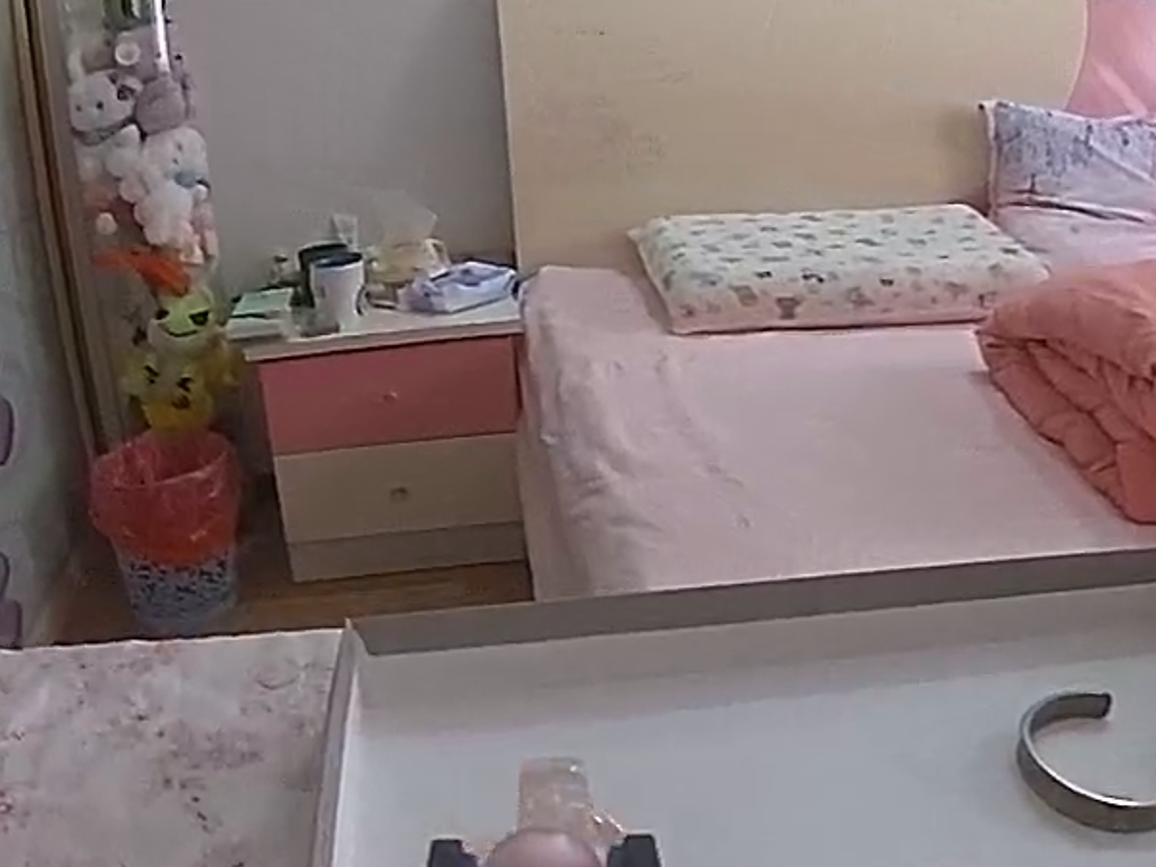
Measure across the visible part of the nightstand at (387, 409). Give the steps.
Real span ≈ 45.7 cm
Endpoints: (377, 309), (404, 569)
Span in pixels = √((404 − 377)² + (569 − 309)²) = 261 px
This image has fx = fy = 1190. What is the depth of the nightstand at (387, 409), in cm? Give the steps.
Distance from the camera = focal length × real span / span in pixels = 1190 × 45.7 / 261 = 208.4 cm
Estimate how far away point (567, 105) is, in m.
2.021
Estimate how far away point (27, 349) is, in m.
1.951
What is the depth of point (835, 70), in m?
2.021
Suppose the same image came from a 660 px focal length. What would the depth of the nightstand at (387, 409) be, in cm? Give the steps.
Distance from the camera = focal length × real span / span in pixels = 660 × 45.7 / 261 = 115.6 cm
